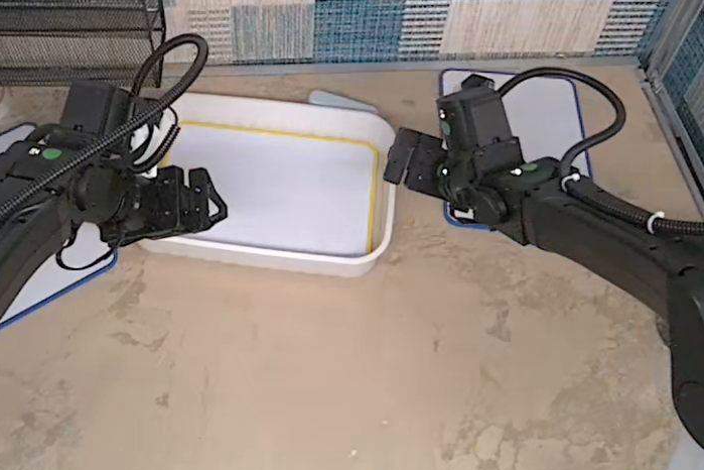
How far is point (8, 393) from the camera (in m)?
0.93
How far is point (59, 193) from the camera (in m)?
0.59
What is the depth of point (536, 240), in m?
0.68
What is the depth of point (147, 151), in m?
0.74
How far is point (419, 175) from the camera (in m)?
0.87
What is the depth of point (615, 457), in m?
0.86
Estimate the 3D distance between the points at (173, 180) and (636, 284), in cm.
42.2
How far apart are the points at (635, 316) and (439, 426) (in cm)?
29.9
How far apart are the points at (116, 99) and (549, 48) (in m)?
0.83
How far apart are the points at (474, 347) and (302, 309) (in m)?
0.22
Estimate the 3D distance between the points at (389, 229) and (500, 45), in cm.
46.6
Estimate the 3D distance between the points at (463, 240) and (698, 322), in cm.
54.1
